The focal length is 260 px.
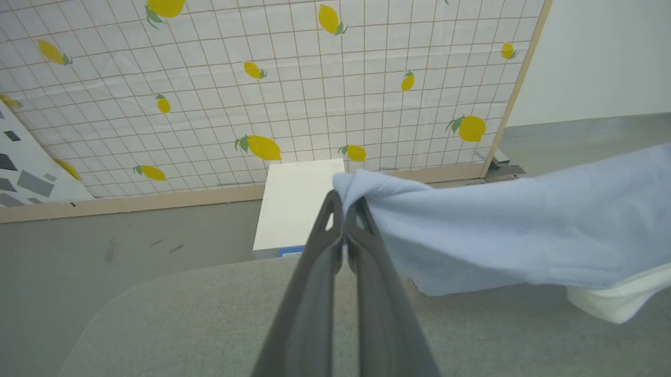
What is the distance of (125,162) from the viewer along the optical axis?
2.278 ft

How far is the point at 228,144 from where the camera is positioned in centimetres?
68.9

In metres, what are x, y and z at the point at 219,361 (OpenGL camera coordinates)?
(-0.095, -0.150, -0.202)

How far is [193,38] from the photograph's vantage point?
0.513 m

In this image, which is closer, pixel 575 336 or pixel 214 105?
pixel 575 336

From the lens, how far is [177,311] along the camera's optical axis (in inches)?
9.52

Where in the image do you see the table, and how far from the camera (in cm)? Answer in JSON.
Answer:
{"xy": [209, 314], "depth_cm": 23.5}

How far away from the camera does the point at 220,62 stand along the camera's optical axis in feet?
1.805

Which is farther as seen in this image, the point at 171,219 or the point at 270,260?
the point at 171,219

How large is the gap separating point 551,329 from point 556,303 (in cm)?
2.8

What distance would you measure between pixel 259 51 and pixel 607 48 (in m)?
1.079

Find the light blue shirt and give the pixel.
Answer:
[498, 225]

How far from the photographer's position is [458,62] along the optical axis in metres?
0.596

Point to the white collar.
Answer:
(613,301)

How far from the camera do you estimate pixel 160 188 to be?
77.1 centimetres

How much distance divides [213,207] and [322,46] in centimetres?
60.5

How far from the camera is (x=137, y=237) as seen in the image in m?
0.767

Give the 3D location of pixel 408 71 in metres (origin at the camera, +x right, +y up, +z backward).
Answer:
(0.173, 0.253, -0.603)

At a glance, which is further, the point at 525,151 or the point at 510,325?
the point at 525,151

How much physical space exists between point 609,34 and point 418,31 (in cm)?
72.1
